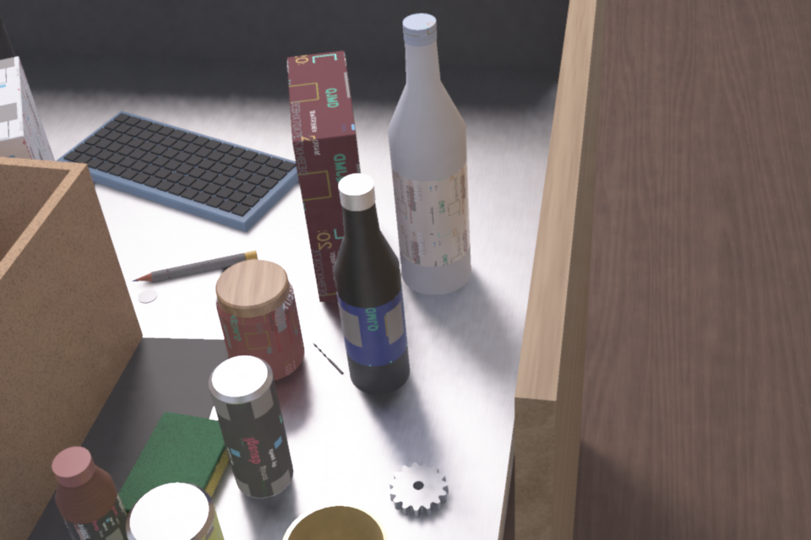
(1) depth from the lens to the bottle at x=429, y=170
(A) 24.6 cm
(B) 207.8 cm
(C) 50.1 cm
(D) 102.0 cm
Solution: D
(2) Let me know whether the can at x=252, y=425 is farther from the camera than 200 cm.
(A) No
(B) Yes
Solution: A
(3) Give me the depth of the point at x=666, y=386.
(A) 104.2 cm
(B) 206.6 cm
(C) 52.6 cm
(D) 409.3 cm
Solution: B
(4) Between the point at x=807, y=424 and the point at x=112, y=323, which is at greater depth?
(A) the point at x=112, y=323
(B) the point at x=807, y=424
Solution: B
